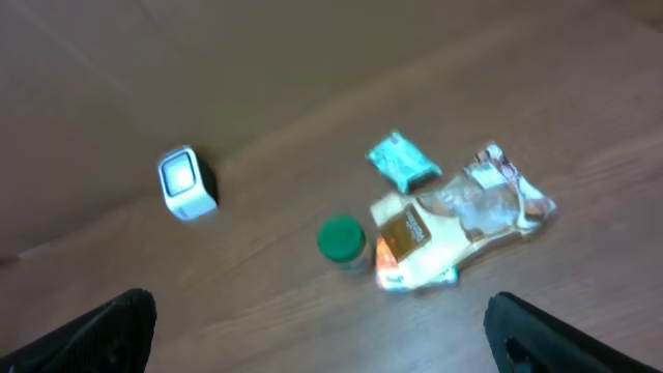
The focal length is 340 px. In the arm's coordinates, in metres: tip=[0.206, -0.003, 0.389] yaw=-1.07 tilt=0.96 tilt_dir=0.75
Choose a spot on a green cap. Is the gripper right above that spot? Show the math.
Green cap: at (342, 237)
Going straight down, the gripper lands at: (433, 351)
Offset right in the picture ≈ -0.099 m
Offset up in the picture ≈ 0.142 m
Picture right, in the arm's axes = (cos(yaw), sin(yaw)) = (cos(-1.07), sin(-1.07)) = (0.480, -0.877)
Picture up, in the arm's axes = (-sin(yaw), cos(yaw)) = (0.877, 0.480)
Move = offset right × picture right + offset up × picture up = -0.099 × (0.480, -0.877) + 0.142 × (0.877, 0.480) = (0.077, 0.155) m
Target = tip + move = (0.206, -0.003) + (0.077, 0.155) = (0.283, 0.152) m
Distance to move = √(0.077² + 0.155²) = 0.173 m
Lined up (within 0.02 m)? 0.173 ≥ 0.02, so no
